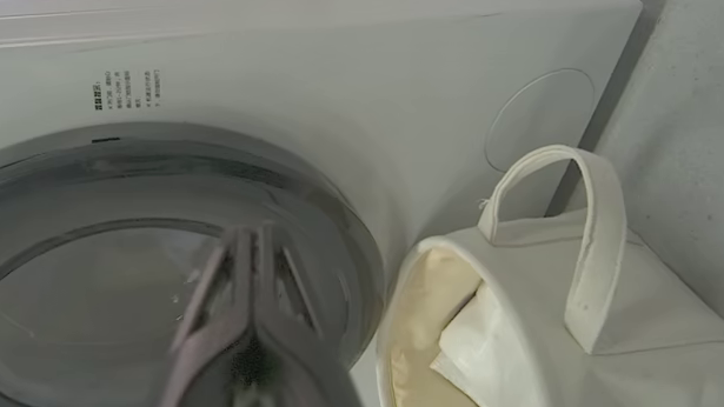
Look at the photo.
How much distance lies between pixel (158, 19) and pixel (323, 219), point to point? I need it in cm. 19.6
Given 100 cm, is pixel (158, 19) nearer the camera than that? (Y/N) Y
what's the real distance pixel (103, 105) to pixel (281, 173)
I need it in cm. 13.8
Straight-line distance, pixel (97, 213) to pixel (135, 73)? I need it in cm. 10.8
